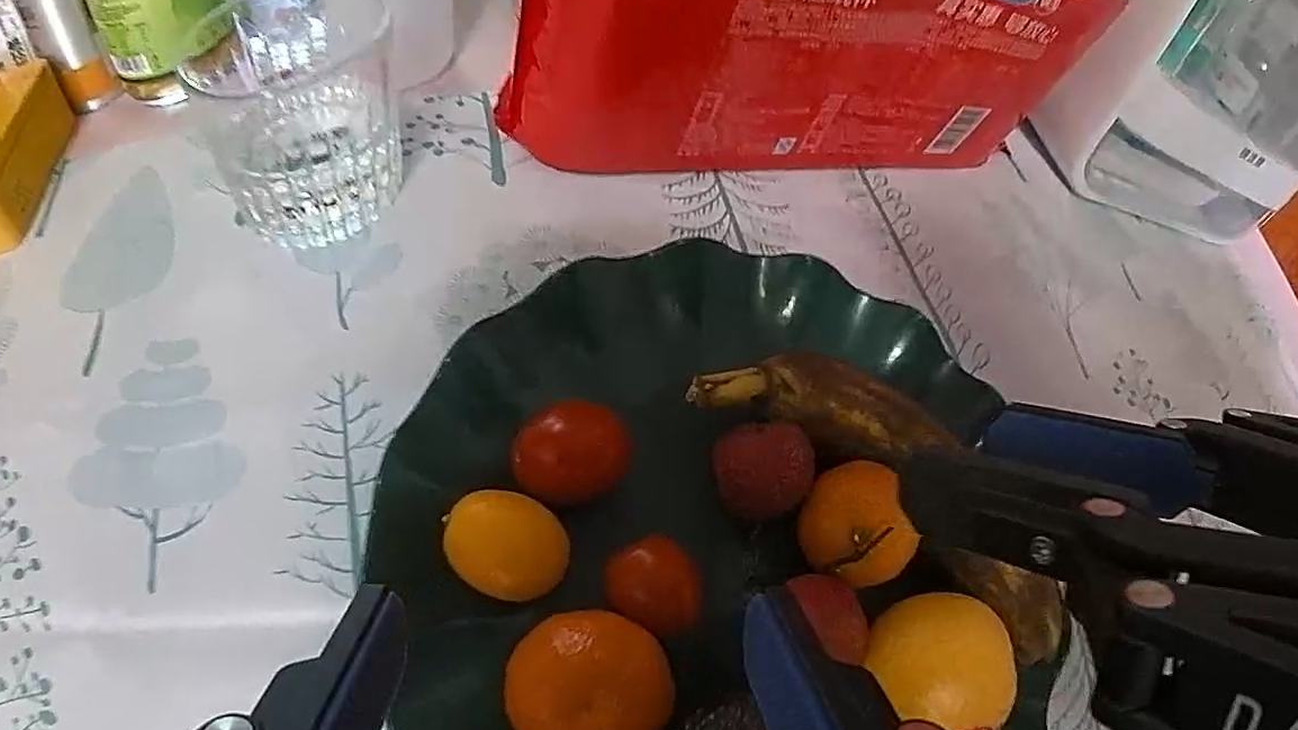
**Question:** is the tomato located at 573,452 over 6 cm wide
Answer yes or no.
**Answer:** No

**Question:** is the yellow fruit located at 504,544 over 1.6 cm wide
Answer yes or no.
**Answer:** Yes

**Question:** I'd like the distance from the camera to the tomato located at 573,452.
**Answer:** 8.1 in or so.

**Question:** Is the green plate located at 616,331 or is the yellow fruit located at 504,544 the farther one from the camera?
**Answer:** The more distant is the green plate.

